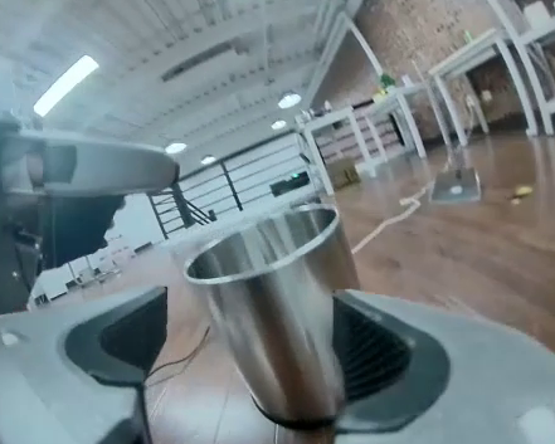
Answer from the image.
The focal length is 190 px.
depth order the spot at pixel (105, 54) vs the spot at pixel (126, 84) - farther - the spot at pixel (126, 84)
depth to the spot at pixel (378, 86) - 2.66 m
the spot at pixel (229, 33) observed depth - 1.88 m
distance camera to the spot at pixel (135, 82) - 1.92 m
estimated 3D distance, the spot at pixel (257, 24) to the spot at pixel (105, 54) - 2.27 m
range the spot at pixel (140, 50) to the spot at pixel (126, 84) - 0.62 m
